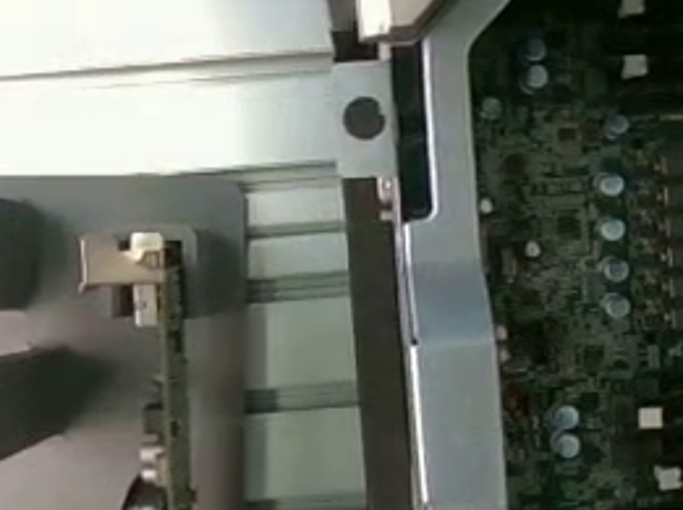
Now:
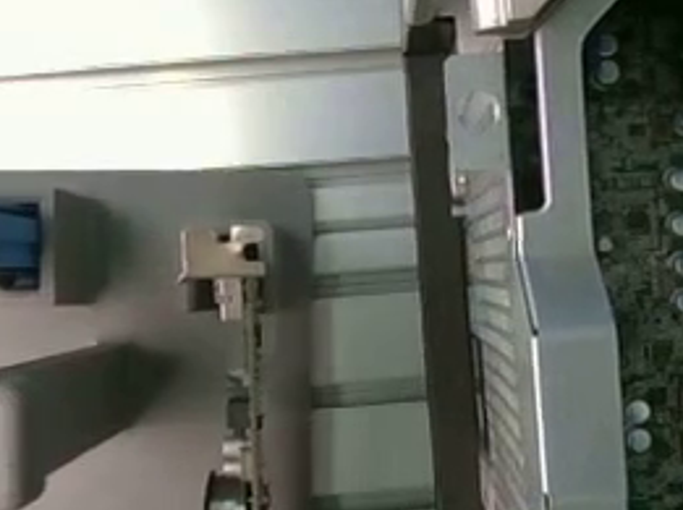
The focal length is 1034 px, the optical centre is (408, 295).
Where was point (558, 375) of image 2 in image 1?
[438, 384]
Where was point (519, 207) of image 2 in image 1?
[406, 215]
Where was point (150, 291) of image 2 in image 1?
[75, 297]
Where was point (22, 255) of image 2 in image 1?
out of view
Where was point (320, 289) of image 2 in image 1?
[255, 293]
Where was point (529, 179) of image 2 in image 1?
[418, 186]
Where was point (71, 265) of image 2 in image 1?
out of view
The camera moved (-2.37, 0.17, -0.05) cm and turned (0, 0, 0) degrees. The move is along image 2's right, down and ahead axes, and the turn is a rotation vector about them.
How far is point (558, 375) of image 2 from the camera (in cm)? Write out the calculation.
Match in image 1: (438, 384)
Lens distortion: small
Corrected for the turn = (438, 384) rotated by (0, 0, 0) degrees = (438, 384)
Disparity in x = 438 - 558 = -120 px
Pixels from centre = 438 - 408 = 30 px
Depth = (focal length * move right - pixels from centre * move ahead) / disparity = (1034 * (-2.37) - 30 * (-0.05)) / (-120) = (-2450.58 - (-1.5)) / (-120) = -2449.08 / (-120) = 20.4 cm
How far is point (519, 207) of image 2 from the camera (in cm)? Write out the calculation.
Match in image 1: (406, 215)
Lens distortion: small
Corrected for the turn = (406, 215) rotated by (0, 0, 0) degrees = (406, 215)
Disparity in x = 406 - 519 = -113 px
Pixels from centre = 406 - 408 = -2 px
Depth = (focal length * move right - pixels from centre * move ahead) / disparity = (1034 * (-2.37) - (-2) * (-0.05)) / (-113) = (-2450.58 - 0.1) / (-113) = -2450.68 / (-113) = 21.7 cm
